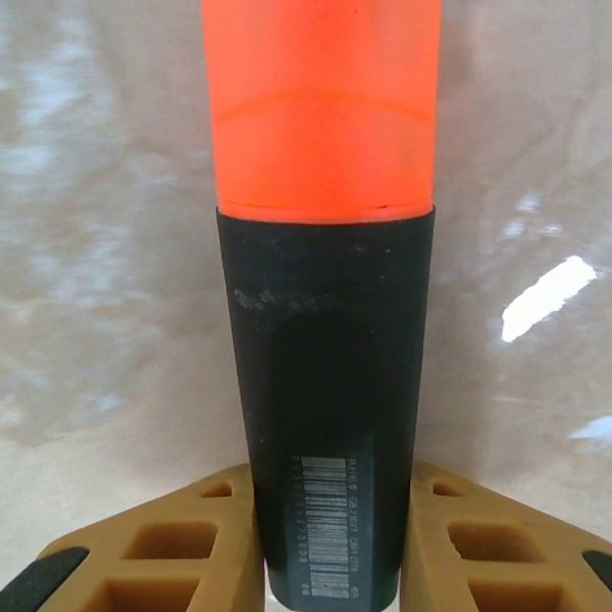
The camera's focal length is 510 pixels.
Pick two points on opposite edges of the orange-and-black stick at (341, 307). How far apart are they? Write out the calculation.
Physical span ≈ 2.5 cm
Endpoints: (230, 307), (425, 307)
Apparent span = 425 - 230 = 195 px
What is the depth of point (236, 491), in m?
0.081
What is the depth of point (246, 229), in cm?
5.9
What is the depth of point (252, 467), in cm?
7.7
